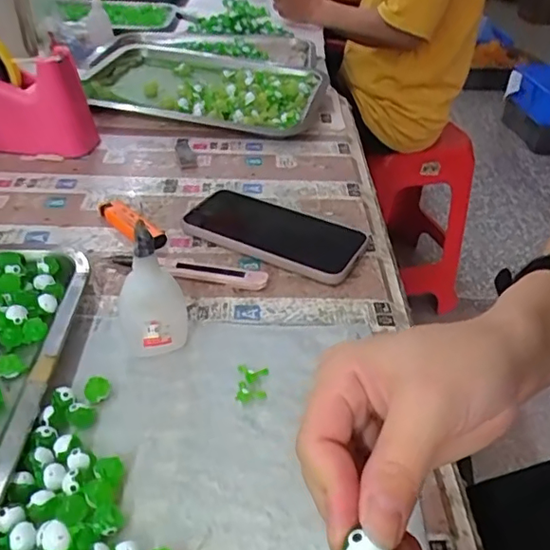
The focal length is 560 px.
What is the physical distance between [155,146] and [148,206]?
13.5 centimetres

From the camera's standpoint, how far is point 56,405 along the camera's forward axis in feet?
1.128

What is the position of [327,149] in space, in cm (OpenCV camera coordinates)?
(6.3, -15.0, 66.3)

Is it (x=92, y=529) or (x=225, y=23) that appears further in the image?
(x=225, y=23)

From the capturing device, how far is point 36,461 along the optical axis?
1.011 feet

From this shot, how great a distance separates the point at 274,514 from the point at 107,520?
0.284ft

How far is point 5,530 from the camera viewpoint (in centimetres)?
28.0

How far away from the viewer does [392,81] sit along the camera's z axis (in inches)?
45.25

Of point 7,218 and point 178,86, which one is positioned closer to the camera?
point 7,218

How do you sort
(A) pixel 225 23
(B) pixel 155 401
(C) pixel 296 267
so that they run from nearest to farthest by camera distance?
(B) pixel 155 401 → (C) pixel 296 267 → (A) pixel 225 23

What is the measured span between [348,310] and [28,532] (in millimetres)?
260

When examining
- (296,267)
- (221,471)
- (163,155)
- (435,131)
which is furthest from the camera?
(435,131)

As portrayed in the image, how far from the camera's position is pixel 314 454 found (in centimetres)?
19.7

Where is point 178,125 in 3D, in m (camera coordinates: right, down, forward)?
(-0.118, -0.183, 0.683)

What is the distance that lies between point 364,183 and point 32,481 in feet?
1.438

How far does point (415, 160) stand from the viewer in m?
1.352

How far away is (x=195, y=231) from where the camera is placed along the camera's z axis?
50.4 cm

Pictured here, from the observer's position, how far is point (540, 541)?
284mm

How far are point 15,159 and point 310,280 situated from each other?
0.367m

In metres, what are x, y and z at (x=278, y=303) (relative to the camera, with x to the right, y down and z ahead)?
(0.003, 0.023, 0.440)

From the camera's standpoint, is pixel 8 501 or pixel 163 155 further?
pixel 163 155

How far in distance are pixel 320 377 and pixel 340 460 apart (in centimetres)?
3.2

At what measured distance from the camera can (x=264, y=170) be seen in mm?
623
